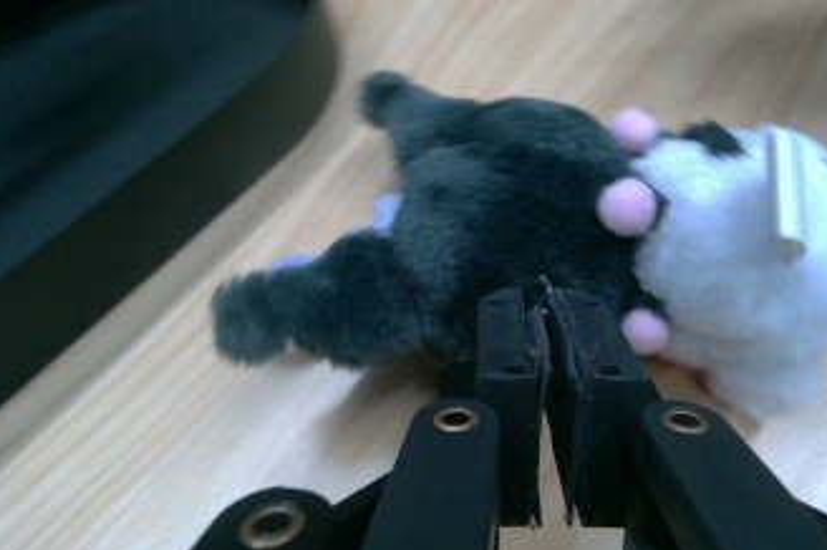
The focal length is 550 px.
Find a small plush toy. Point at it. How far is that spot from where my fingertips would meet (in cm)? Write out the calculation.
Where the fingertips would meet: pixel (530, 339), depth ~ 11.4 cm
Small plush toy: pixel (752, 258), depth ~ 10.7 cm
Forward = object depth - fingertip depth = 10.7 - 11.4 = -0.7 cm
Right of the fingertips ~ 4.3 cm
Down from the fingertips ~ -1.6 cm
Straight-line distance = sqrt(forward**2 + right**2 + down**2) = sqrt((-0.7)**2 + 4.3**2 + (-1.6)**2) = 4.6 cm
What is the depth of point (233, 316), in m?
0.094
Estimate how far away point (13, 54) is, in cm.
22.0
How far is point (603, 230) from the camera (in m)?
0.101
